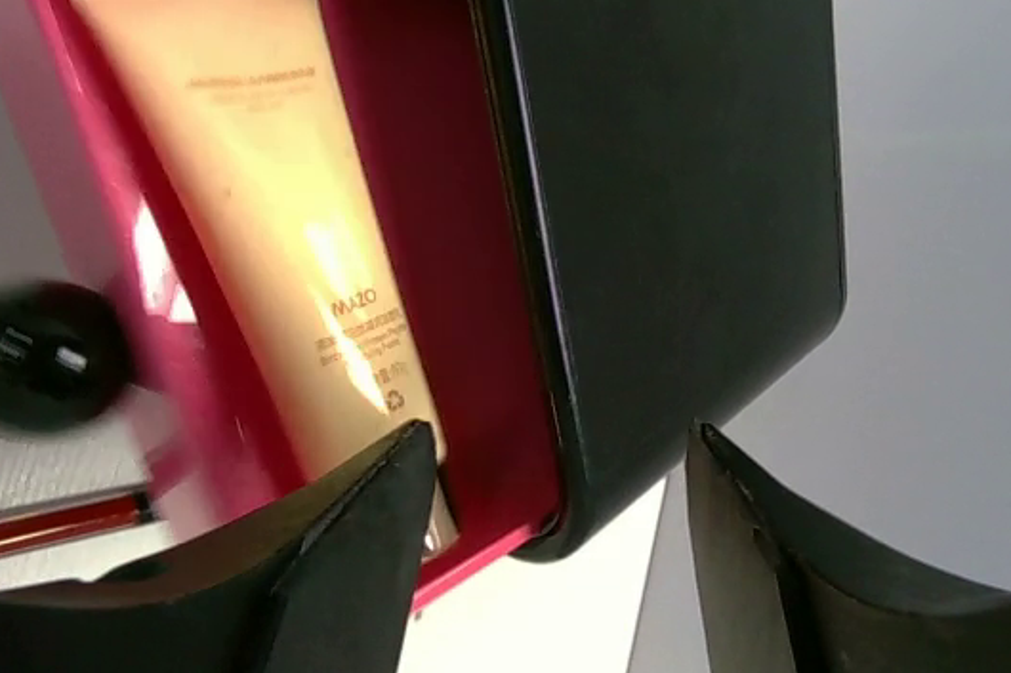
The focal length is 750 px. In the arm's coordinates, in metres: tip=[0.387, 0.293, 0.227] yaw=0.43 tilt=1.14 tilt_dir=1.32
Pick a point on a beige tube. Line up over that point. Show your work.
Beige tube: pixel (214, 44)
Spot straight below the gripper: (369, 407)
Offset right in the picture ≈ -0.030 m
Offset up in the picture ≈ 0.082 m
Picture right, in the arm's axes = (cos(yaw), sin(yaw)) = (cos(0.43), sin(0.43)) = (0.909, 0.417)
Picture up, in the arm's axes = (-sin(yaw), cos(yaw)) = (-0.417, 0.909)
Move = offset right × picture right + offset up × picture up = -0.030 × (0.909, 0.417) + 0.082 × (-0.417, 0.909) = (-0.061, 0.062) m
Goal = tip + move = (0.387, 0.293) + (-0.061, 0.062) = (0.326, 0.355) m
Distance to move = √((-0.061)² + 0.062²) = 0.087 m
Lined up to begin with (within 0.02 m)? 0.087 ≥ 0.02, so no
